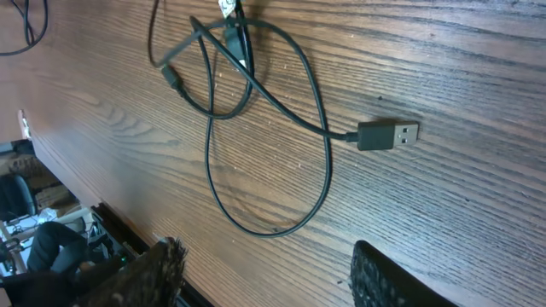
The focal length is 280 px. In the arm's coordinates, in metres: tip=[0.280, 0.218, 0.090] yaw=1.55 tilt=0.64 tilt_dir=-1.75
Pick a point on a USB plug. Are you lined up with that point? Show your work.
USB plug: at (388, 135)
Spot straight below the gripper: (367, 165)
Error right in the picture ≈ 0.012 m
Error up in the picture ≈ 0.025 m
Picture right, in the arm's axes = (cos(yaw), sin(yaw)) = (cos(1.55), sin(1.55)) = (0.021, 1.000)
Picture up, in the arm's axes = (-sin(yaw), cos(yaw)) = (-1.000, 0.021)
Move = error right × picture right + error up × picture up = 0.012 × (0.021, 1.000) + 0.025 × (-1.000, 0.021) = (-0.025, 0.013) m
Target = tip + move = (0.280, 0.218) + (-0.025, 0.013) = (0.255, 0.231) m
Distance to move = √((-0.025)² + 0.013²) = 0.028 m
Lined up (within 0.02 m)? 0.028 ≥ 0.02, so no
